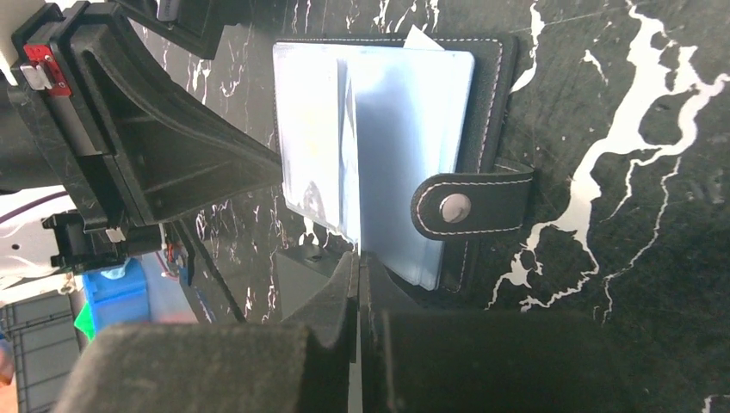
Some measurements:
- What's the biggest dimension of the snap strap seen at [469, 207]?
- 0.040 m
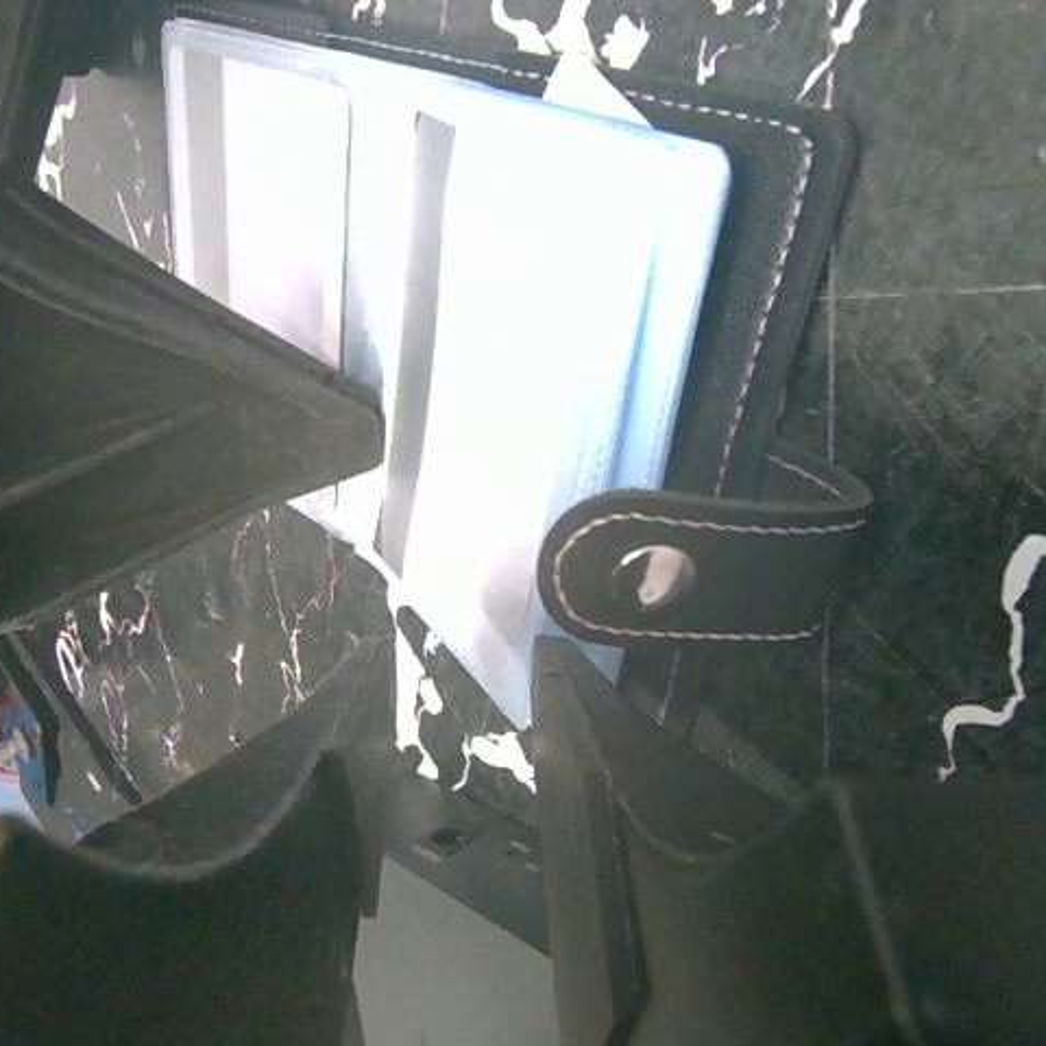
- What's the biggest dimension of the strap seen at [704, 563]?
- 0.039 m
